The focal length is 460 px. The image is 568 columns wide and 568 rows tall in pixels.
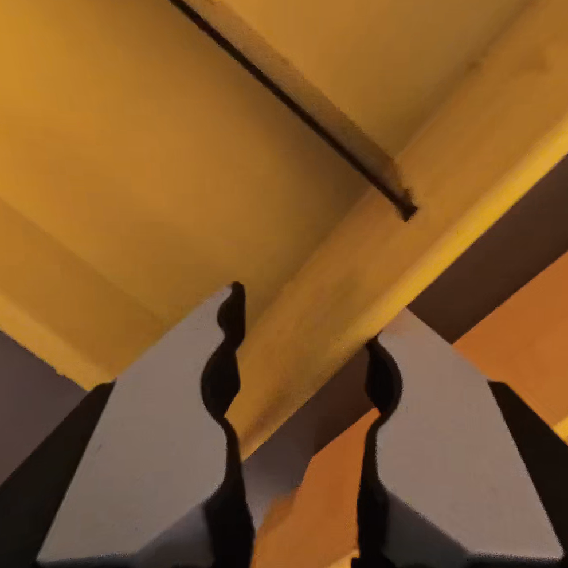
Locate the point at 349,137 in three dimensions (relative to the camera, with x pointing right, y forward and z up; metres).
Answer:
(0.022, 0.152, 0.046)

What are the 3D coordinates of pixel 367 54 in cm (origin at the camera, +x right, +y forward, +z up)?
(3.2, 17.9, 8.5)

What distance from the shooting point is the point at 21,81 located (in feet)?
0.696

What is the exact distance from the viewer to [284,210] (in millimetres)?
207

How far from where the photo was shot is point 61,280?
22.1 centimetres

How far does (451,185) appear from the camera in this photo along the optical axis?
113mm

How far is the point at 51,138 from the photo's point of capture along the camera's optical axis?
0.218 meters

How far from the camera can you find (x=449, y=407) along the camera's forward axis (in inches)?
3.29

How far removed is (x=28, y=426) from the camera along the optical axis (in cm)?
29.0

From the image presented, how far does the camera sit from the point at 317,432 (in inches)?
9.66

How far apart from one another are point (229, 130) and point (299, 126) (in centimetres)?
3.0

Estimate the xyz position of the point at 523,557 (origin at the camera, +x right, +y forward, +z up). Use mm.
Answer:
(33, 58, -37)

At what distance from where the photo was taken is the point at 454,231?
0.096m
